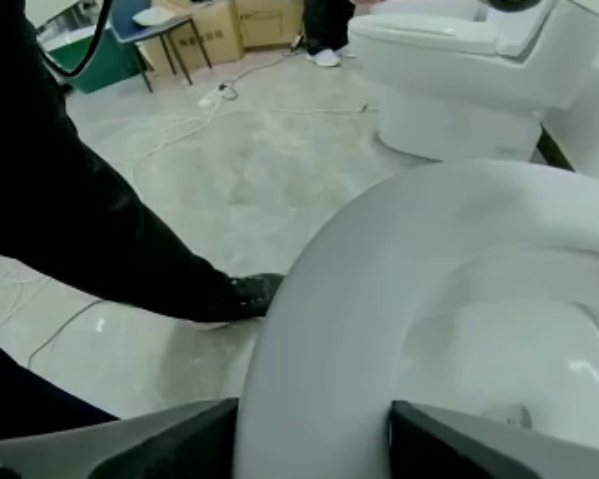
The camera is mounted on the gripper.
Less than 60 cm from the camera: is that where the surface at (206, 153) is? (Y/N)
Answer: N
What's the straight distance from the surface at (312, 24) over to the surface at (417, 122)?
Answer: 125.1 cm
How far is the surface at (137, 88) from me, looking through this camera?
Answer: 198.1 cm
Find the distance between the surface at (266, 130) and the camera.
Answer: 118.9 cm
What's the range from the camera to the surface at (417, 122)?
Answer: 87.7 cm
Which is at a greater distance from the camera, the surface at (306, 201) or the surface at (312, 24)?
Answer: the surface at (312, 24)
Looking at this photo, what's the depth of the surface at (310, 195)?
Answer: 88.7 cm
